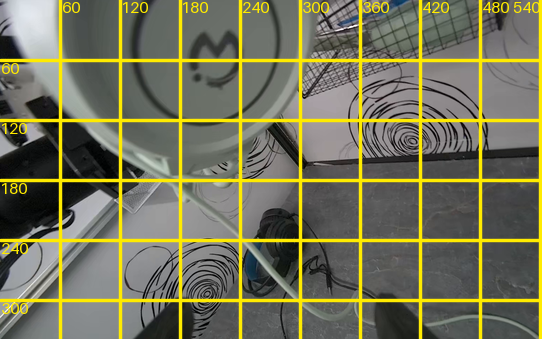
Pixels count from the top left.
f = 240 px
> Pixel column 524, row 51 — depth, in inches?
About 13.5 inches.
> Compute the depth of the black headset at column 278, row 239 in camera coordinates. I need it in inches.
About 22.5 inches.
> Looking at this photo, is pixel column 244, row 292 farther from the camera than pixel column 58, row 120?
Yes.
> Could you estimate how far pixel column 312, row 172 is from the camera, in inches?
About 32.9 inches.
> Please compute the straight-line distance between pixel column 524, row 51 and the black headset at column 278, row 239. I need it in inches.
About 21.5 inches.
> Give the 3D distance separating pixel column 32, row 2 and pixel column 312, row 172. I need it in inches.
About 31.7 inches.
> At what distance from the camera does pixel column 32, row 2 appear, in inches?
About 2.3 inches.
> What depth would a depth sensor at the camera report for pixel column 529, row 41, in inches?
About 13.0 inches.
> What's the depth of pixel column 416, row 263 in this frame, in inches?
About 16.0 inches.
